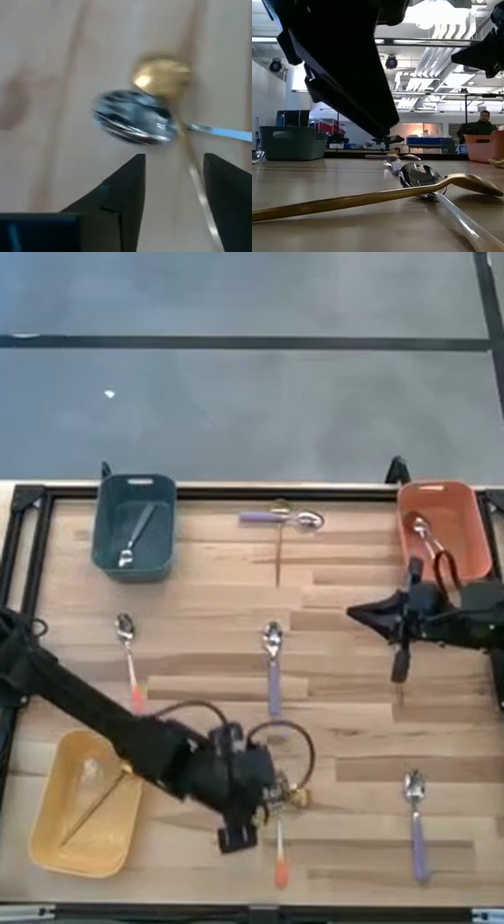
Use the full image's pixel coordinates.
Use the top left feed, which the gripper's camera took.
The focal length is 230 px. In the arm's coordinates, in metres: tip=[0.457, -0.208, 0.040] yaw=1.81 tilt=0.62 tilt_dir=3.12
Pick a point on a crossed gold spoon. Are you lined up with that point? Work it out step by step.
Crossed gold spoon: pixel (161, 75)
Spot straight below the gripper: (160, 170)
Error right in the picture ~ 0.000 m
Error up in the picture ~ 0.063 m
Picture right, in the arm's axes = (cos(yaw), sin(yaw)) = (cos(1.81), sin(1.81)) = (-0.237, 0.972)
Picture up, in the arm's axes = (-sin(yaw), cos(yaw)) = (-0.972, -0.237)
Move = error right * picture right + error up * picture up = 0.000 * (-0.237, 0.972) + 0.063 * (-0.972, -0.237) = (-0.061, -0.015) m
Target = tip + move = (0.457, -0.208) + (-0.061, -0.015) = (0.396, -0.223) m
Distance to move = sqrt((-0.061)**2 + (-0.015)**2) = 0.063 m
Lined up (within 0.02 m)? 0.063 >= 0.02, so no
